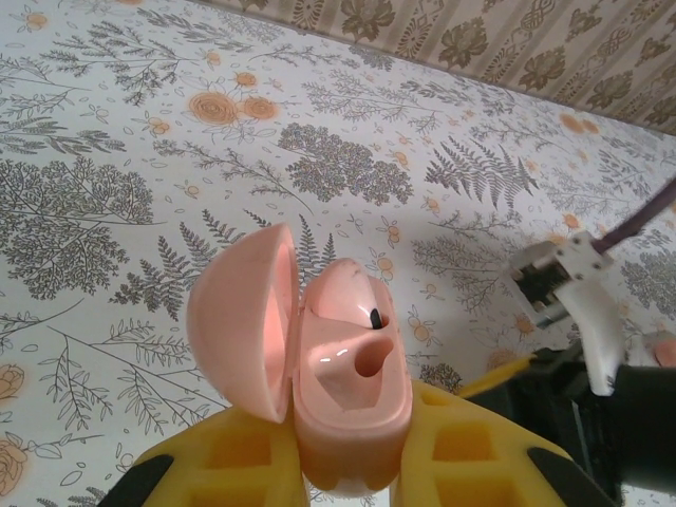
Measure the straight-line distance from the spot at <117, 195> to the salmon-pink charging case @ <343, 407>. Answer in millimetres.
269
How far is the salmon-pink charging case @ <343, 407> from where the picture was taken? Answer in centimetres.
7.0
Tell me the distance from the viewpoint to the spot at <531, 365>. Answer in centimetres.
23.1
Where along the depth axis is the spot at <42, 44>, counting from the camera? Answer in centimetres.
32.7
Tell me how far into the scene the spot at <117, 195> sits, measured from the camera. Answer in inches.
11.1
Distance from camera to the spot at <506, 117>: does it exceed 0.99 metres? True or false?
false
